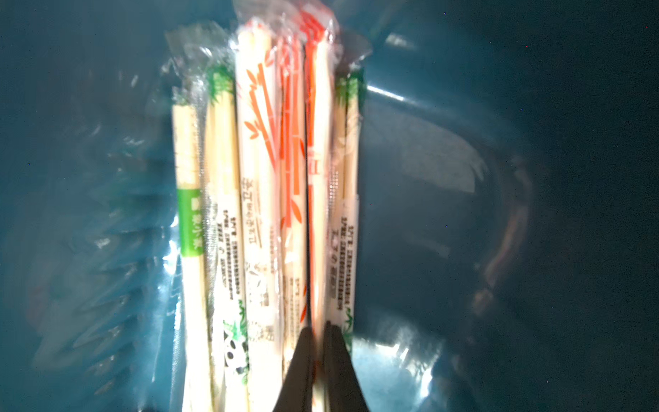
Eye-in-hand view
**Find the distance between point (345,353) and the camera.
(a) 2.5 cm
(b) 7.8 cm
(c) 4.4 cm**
(b)

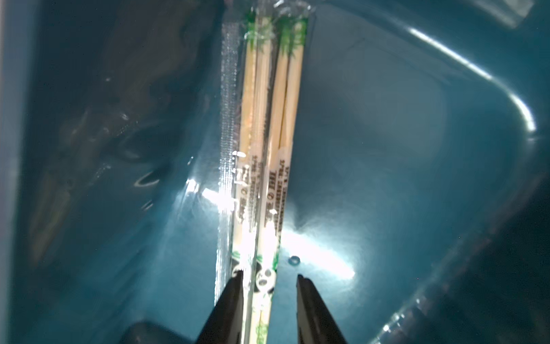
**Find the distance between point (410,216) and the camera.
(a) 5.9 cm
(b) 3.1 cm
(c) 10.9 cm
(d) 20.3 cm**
(c)

